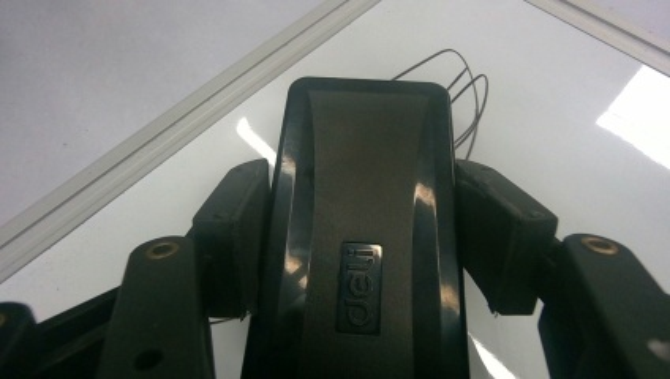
**Question:** The spot at 338,343 or the spot at 560,70, which one's closer? Reply in plain English.
**Answer:** Looking at the spot at 560,70 and the spot at 338,343, the camera sits closer to the spot at 338,343.

**Question:** Could you estimate how far the black eraser at 364,206 is from the camera (centimetres)? Reply in plain English.
**Answer:** The distance between the lens and the black eraser at 364,206 is 8.2 centimeters.

**Question:** Quick one: depth of the spot at 596,226 (centimetres)? Reply in plain English.
**Answer:** The estimated depth of the spot at 596,226 from the camera is 11.7 centimeters.

**Question:** Give me the depth of the spot at 443,183. I need it in centimetres. Reply in plain English.
**Answer:** Measured from the camera, the spot at 443,183 is 8.5 centimeters away.

**Question:** Based on this photo, what's the distance between the black eraser at 364,206 and the spot at 596,226 (centimetres)? Reply in plain English.
**Answer:** The real-world distance between the black eraser at 364,206 and the spot at 596,226 is approximately 9.0 centimeters.

**Question:** If I'm looking through this camera, how far away is the spot at 348,191 (centimetres)? Reply in plain English.
**Answer:** Relative to the camera, the spot at 348,191 sits at a depth of 8.4 centimeters.

**Question:** Depth to the spot at 56,231, please. I need it in centimetres. Reply in plain English.
**Answer:** The estimated depth of the spot at 56,231 from the camera is 12.5 centimeters.

